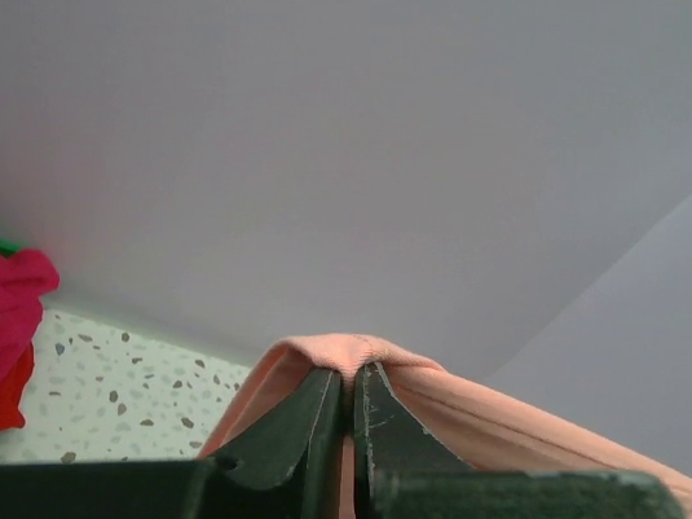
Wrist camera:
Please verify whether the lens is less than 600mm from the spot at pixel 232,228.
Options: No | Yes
No
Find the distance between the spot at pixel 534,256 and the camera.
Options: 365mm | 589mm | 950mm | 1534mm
950mm
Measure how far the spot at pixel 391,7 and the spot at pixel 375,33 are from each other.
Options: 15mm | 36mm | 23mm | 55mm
36mm
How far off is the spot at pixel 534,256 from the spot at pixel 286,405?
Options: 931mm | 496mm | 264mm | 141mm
931mm
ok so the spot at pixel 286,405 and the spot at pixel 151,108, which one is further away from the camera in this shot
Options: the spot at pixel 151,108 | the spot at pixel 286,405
the spot at pixel 151,108
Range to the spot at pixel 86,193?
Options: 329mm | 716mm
716mm
